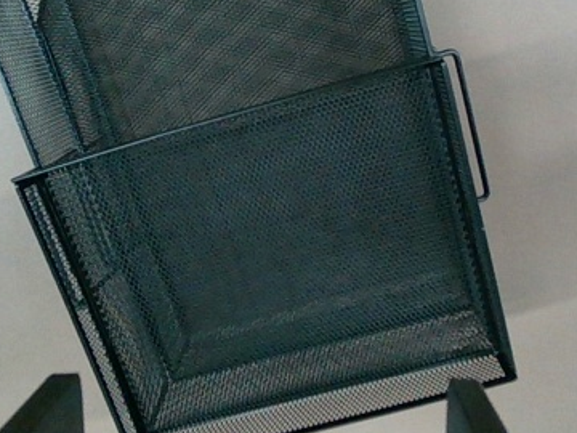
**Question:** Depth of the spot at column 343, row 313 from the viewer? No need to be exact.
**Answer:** Approx. 51 cm

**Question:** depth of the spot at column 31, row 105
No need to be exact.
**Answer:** Approx. 38 cm

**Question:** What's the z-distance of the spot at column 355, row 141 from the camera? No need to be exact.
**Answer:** Approx. 48 cm

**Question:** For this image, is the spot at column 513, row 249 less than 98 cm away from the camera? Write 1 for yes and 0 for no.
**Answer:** 1

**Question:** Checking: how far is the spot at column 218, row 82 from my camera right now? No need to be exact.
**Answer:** Approx. 48 cm

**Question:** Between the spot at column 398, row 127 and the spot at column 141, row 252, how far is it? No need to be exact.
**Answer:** Approx. 22 cm

